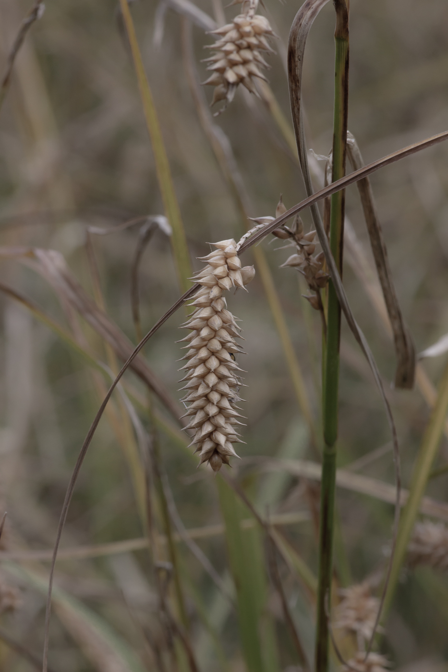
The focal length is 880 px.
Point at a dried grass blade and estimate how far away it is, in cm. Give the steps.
Location: (246, 210)
Edge pixels: (185, 18), (316, 452)
Apparent size = √((316 − 185)² + (452 − 18)²) = 453 px
Actual size ≈ 9.5 cm
Depth = focal length × actual size / apparent size = 880 × 9.5 / 453 = 18.5 cm
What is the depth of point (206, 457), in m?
0.106
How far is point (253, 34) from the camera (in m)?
0.127
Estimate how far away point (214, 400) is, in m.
0.105
